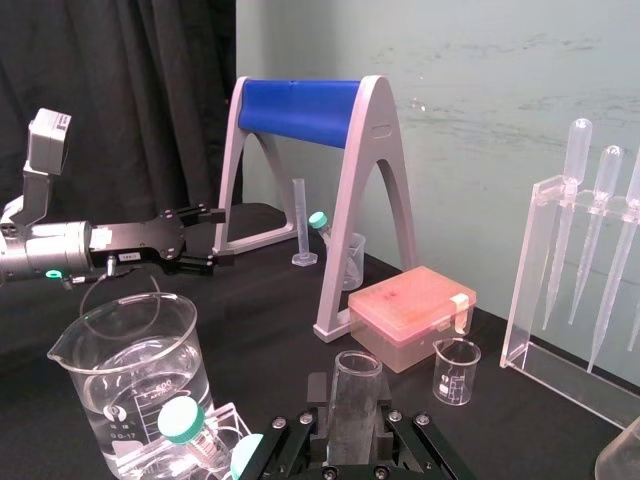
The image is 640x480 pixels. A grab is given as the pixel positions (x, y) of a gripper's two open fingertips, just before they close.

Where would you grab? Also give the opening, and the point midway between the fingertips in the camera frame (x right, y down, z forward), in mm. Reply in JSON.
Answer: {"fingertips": [[419, 368], [488, 383]], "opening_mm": 61, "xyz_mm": [120, 120, 362]}

